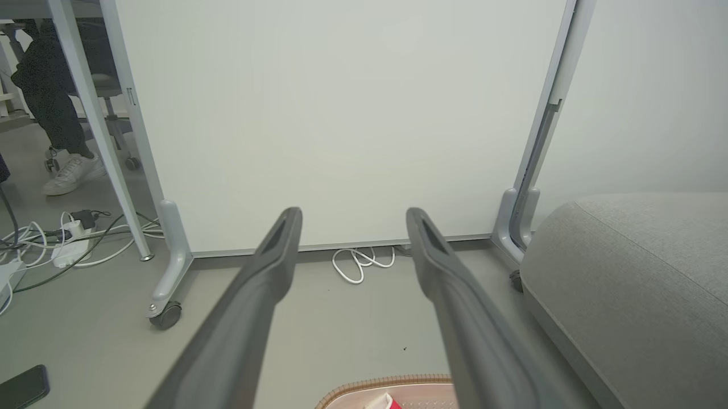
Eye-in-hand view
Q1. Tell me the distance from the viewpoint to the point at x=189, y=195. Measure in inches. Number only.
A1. 26.9

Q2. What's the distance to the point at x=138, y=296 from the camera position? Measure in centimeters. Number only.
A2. 70.8

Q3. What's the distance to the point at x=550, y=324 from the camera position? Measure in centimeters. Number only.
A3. 57.0

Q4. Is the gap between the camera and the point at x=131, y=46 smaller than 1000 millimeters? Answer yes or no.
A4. yes

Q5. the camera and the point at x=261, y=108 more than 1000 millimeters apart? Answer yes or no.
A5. no

